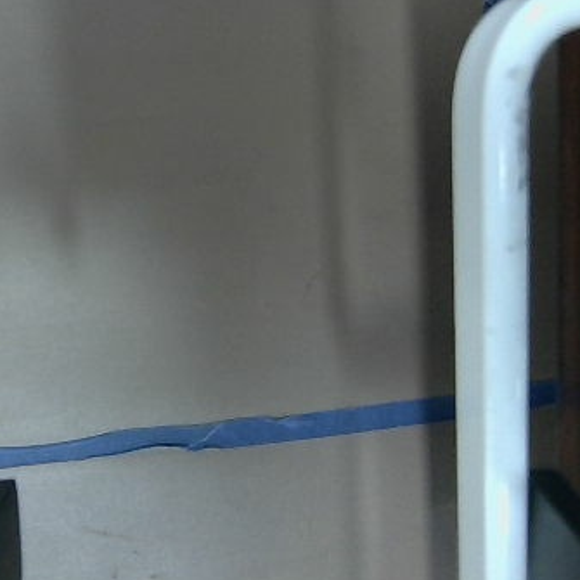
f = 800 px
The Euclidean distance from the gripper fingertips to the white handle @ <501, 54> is 9.6 cm.
